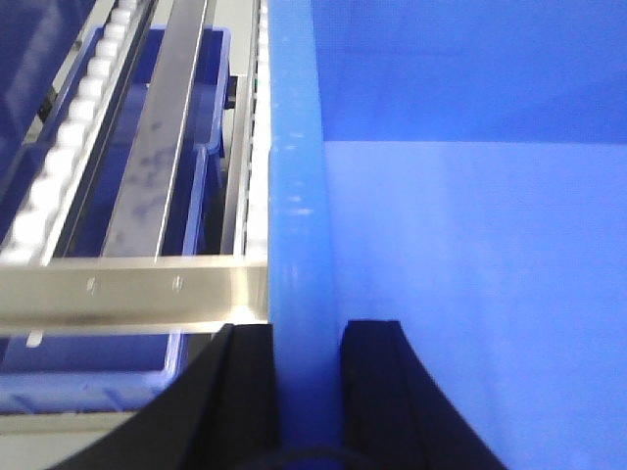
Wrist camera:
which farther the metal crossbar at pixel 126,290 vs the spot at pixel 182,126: The spot at pixel 182,126.
